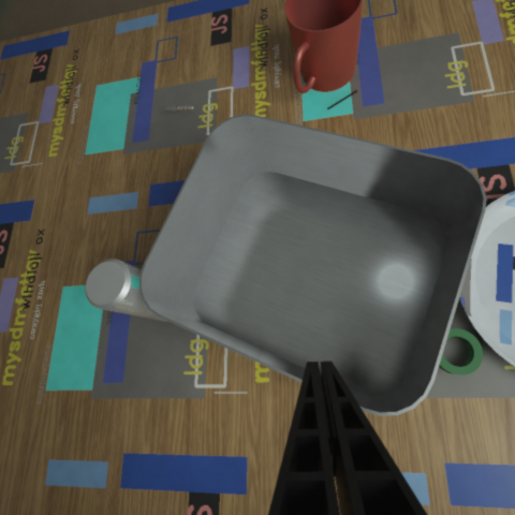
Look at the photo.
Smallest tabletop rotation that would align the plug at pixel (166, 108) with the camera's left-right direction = 8 degrees
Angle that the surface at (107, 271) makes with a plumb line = 90 degrees
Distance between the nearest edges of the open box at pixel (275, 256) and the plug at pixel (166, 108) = 16.8cm
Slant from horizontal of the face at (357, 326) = 0 degrees
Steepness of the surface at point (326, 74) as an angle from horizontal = 85 degrees
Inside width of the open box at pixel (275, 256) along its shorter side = 23.7cm
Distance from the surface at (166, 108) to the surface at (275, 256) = 32.5cm
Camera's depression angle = 67 degrees
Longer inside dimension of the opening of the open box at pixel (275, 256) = 29.0cm
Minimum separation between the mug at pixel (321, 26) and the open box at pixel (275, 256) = 10.4cm
